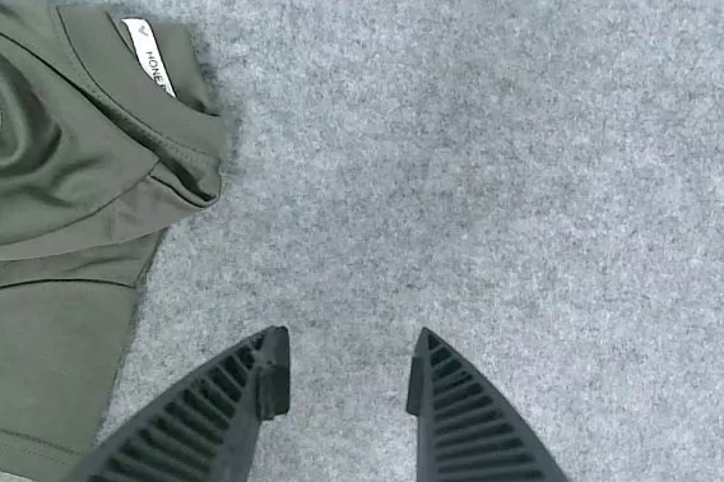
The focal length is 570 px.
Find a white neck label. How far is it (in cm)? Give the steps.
Location: (152, 54)
Endpoints: (134, 18), (163, 89)
Span in the image = √((163 - 134)² + (89 - 18)²) = 77 px
Real span ≈ 3.3 cm
Depth = focal length · real span / span in the image = 570 · 3.3 / 77 = 24.4 cm
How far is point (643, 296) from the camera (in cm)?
33.9
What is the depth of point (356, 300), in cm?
30.2
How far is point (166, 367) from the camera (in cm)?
28.3
